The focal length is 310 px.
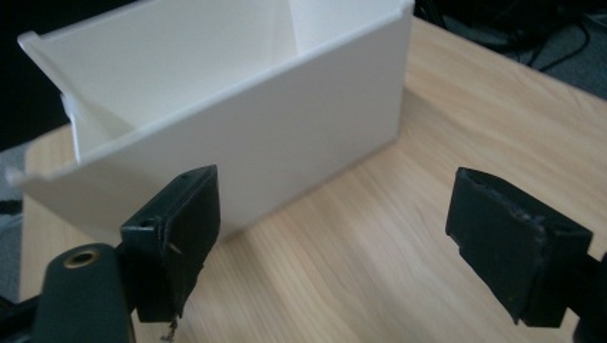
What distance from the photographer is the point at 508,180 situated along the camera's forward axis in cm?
29.0

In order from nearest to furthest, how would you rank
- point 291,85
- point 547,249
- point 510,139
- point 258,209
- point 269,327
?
point 547,249
point 291,85
point 269,327
point 258,209
point 510,139

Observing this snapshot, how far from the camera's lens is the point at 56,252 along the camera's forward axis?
0.302 metres

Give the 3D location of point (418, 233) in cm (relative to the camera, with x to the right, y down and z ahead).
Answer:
(10.1, 5.5, 27.0)

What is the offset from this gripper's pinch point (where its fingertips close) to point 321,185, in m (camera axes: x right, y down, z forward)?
(0.010, 0.008, 0.204)

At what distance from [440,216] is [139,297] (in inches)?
10.38

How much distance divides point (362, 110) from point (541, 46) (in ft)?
4.962

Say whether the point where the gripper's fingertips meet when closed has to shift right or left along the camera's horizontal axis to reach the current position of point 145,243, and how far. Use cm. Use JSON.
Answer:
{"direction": "left", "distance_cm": 4.1}

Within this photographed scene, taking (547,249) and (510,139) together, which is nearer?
(547,249)

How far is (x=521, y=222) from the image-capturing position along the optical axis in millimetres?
67

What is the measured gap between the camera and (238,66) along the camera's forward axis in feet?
1.370

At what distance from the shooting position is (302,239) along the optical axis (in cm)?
28.2

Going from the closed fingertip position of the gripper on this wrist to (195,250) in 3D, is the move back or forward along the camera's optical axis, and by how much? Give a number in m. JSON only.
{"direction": "back", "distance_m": 0.034}

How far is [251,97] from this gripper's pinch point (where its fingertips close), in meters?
0.114

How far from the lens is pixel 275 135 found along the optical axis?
23.7 centimetres

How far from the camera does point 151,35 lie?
0.342 m

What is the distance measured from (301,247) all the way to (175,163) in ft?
0.433

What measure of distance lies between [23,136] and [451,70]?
1.443 meters

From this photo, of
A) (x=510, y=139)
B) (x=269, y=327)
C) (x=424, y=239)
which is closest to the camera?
(x=269, y=327)

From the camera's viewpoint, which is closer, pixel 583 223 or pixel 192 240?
pixel 192 240

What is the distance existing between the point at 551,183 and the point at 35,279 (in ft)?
1.589

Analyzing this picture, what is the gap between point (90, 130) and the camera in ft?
1.021

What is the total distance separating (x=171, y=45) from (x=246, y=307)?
0.299m

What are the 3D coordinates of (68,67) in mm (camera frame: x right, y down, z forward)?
(-244, -108, 321)

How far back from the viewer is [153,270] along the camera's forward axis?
0.065 meters

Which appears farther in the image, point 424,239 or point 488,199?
point 424,239

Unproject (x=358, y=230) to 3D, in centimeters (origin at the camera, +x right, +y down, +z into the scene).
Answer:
(5.0, 5.4, 28.0)
